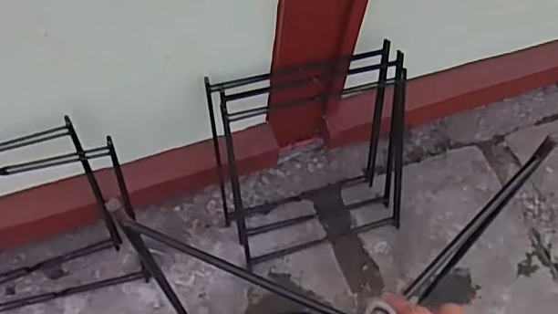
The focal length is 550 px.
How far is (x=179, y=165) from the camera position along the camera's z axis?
4.480 ft

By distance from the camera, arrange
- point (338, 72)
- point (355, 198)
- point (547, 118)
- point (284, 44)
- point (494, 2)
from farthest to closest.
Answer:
point (494, 2) > point (547, 118) > point (355, 198) > point (338, 72) > point (284, 44)

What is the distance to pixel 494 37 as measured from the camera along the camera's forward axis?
81.13 inches

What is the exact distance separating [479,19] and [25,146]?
1672mm

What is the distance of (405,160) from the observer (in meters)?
1.761

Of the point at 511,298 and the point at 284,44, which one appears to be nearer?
the point at 284,44

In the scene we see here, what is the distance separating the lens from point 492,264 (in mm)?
1547

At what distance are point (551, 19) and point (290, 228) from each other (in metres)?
1.221

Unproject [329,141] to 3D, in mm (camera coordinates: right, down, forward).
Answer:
(153, -45, 1646)

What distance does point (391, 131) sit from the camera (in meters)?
1.442

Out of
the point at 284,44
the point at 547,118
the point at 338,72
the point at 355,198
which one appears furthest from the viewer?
the point at 547,118

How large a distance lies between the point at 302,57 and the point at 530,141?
0.937 m

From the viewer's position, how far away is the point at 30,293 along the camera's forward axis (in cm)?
146.6

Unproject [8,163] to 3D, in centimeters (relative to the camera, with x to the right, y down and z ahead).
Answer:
(-58.6, 1.5, 118.5)

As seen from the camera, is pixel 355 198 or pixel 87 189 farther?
pixel 355 198

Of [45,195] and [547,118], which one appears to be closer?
[45,195]

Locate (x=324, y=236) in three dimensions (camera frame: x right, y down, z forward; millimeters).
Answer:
(129, 228, 1560)

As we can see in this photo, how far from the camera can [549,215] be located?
163.7 cm

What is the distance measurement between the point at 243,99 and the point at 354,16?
32.1cm

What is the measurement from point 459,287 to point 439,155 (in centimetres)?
43.9

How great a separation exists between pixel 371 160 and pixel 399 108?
237mm

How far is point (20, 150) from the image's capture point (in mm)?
1177

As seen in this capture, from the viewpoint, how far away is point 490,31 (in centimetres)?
206.6
